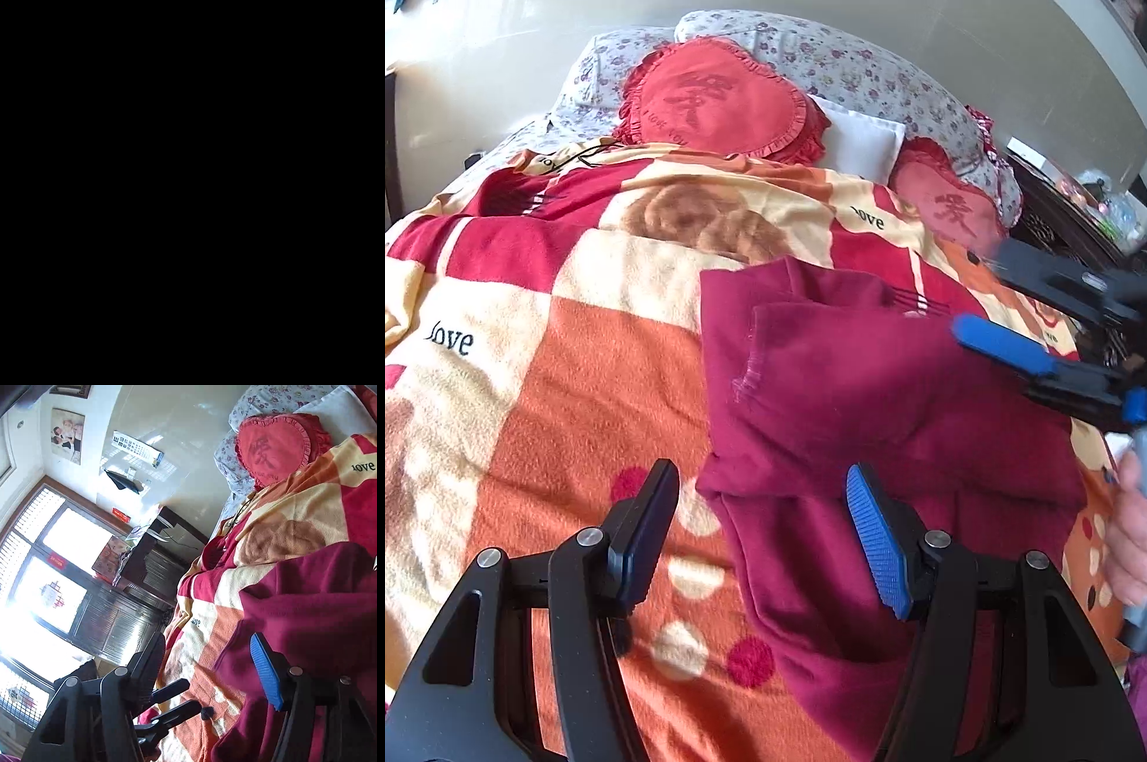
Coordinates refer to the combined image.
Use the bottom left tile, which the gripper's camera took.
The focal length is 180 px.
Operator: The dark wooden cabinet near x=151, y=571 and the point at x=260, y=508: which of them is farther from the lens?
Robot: the dark wooden cabinet near x=151, y=571
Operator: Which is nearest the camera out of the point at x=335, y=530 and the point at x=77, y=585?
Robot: the point at x=335, y=530
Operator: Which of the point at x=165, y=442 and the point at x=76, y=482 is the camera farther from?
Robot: the point at x=76, y=482
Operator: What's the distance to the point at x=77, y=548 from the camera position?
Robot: about 2.11 m
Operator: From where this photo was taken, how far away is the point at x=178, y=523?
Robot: about 1.85 m
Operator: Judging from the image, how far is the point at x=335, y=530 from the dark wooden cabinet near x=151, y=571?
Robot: about 2.47 m
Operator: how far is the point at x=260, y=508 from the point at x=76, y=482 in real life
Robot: about 2.53 m
